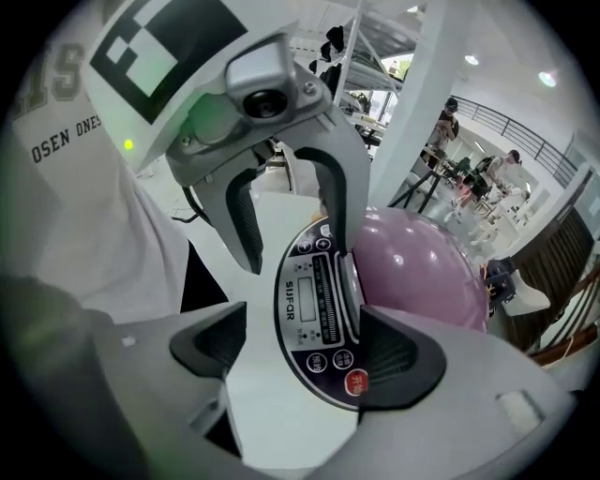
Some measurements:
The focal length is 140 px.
Quick one: depth of the point at 313,247 (inches)? Just the number. Answer: 6.0
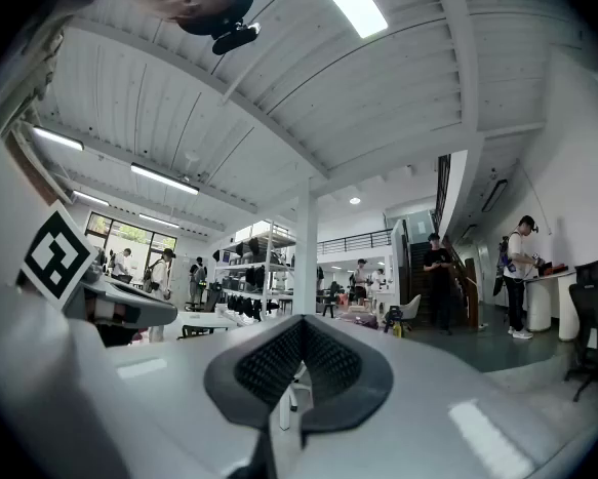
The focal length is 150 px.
Quick one: depth of the cooker located at 363,319 (inches)? Just the number. Answer: 31.2
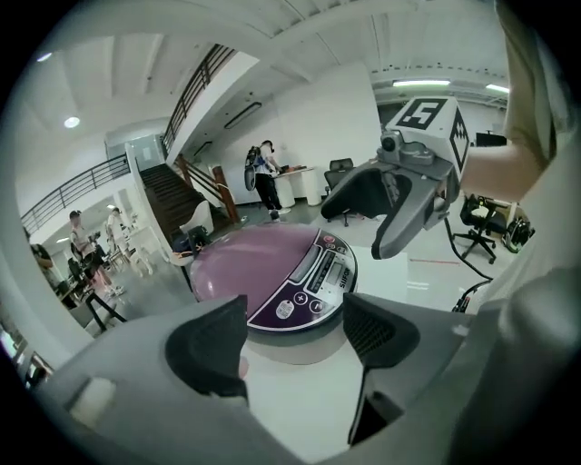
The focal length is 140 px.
Quick one: depth of the cooker located at 273,273 (inches)? Just the number. Answer: 7.0
